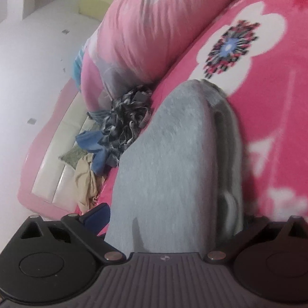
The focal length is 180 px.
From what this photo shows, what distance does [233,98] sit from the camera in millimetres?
194

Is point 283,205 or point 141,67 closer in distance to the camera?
point 283,205

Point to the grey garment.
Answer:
[167, 166]

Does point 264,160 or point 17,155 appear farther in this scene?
point 17,155

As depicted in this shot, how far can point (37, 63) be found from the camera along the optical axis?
4.460 ft

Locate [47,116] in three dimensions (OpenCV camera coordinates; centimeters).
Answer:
(-92.9, -33.7, 132.8)

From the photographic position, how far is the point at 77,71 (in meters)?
0.733

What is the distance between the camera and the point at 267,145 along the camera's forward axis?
12.4 centimetres

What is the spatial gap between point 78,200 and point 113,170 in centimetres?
32.4

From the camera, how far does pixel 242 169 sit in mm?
132

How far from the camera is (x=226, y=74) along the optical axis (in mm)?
229

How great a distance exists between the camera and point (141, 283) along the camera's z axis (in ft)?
0.138

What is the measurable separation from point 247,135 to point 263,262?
0.130 meters

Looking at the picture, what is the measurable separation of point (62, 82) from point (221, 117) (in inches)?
68.54

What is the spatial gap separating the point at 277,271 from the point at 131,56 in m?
0.566

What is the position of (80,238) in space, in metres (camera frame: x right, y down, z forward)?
(-0.032, 0.035, 0.065)

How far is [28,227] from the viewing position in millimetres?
67

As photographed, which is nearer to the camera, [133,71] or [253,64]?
[253,64]
